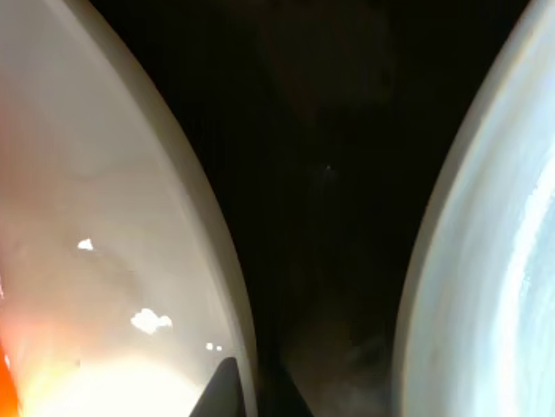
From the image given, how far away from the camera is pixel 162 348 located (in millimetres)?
104

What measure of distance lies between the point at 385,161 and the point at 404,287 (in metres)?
0.022

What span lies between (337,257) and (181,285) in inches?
1.18

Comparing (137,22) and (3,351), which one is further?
(3,351)

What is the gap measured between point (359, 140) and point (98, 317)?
6.5 cm

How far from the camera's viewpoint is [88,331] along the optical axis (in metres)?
0.107

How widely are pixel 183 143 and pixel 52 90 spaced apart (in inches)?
1.00

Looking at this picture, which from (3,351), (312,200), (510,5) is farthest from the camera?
(3,351)

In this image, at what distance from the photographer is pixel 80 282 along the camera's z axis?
0.338 ft

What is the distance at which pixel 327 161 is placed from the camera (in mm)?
83

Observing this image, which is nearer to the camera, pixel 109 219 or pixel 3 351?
pixel 109 219

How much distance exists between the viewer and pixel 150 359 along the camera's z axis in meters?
0.106

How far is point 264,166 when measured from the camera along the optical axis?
0.086m

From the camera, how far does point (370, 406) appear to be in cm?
9.9

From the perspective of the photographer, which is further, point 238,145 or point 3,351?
point 3,351

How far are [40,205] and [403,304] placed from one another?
71 millimetres

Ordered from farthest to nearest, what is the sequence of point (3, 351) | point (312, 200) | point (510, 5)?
1. point (3, 351)
2. point (312, 200)
3. point (510, 5)

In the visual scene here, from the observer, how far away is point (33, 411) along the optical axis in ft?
0.401

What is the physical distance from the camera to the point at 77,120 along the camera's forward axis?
0.089 metres

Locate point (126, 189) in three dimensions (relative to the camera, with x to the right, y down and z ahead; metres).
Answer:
(-0.027, -0.003, 0.091)

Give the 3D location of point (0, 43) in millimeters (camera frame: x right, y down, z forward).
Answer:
(-49, -29, 86)

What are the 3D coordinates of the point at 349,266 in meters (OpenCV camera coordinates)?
(0.012, 0.010, 0.089)
